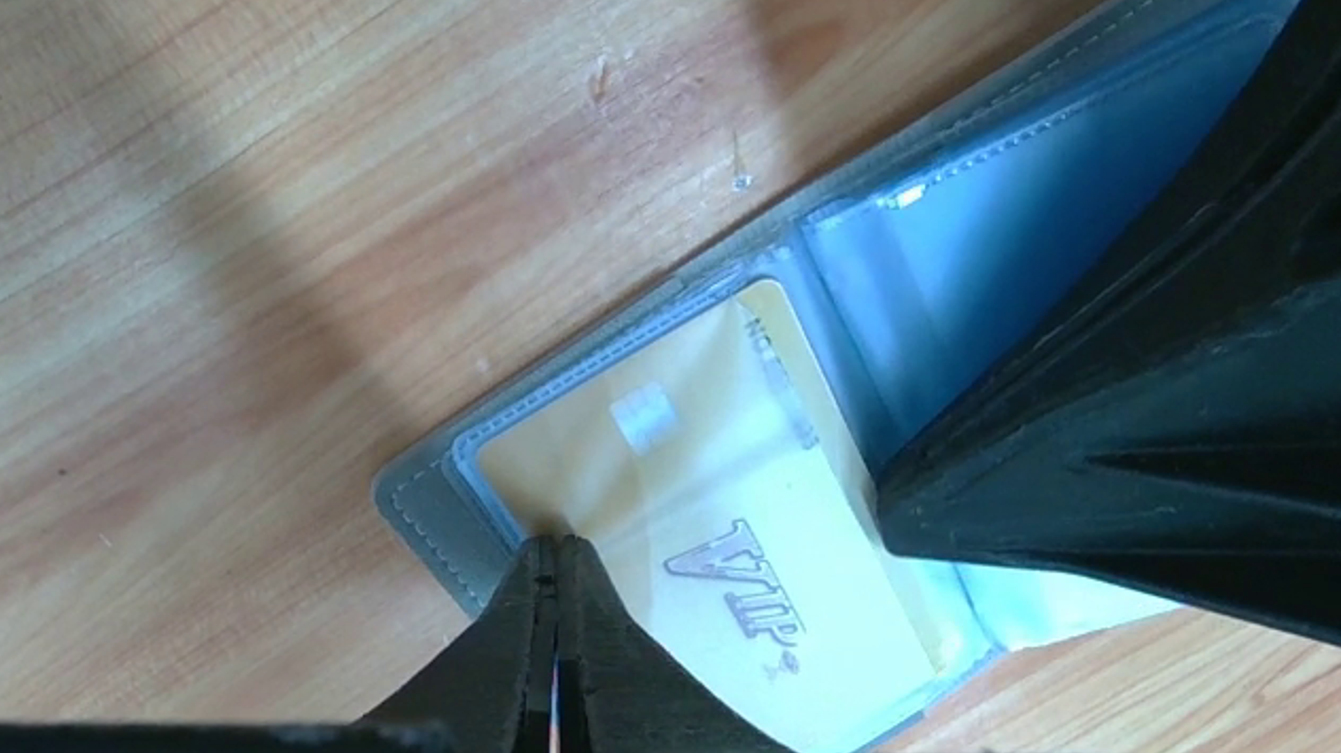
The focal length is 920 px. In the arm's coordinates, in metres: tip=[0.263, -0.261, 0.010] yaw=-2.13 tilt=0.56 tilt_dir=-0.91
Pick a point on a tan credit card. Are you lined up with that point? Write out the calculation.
Tan credit card: pixel (688, 461)
Where the gripper would land: (549, 541)
Offset right in the image: about 0.021 m
Offset up in the image: about 0.015 m
Image right, in the arm's axes = (cos(yaw), sin(yaw)) = (cos(-2.13), sin(-2.13)) = (-0.531, -0.848)
Image up, in the arm's axes = (-sin(yaw), cos(yaw)) = (0.848, -0.531)
Move = offset right * image right + offset up * image up = 0.021 * (-0.531, -0.848) + 0.015 * (0.848, -0.531) = (0.002, -0.026) m
Target = tip + move = (0.263, -0.261) + (0.002, -0.026) = (0.265, -0.287) m
Length of the move = sqrt(0.002^2 + (-0.026)^2) = 0.026 m
Lined up (within 0.02 m)? 0.026 >= 0.02, so no
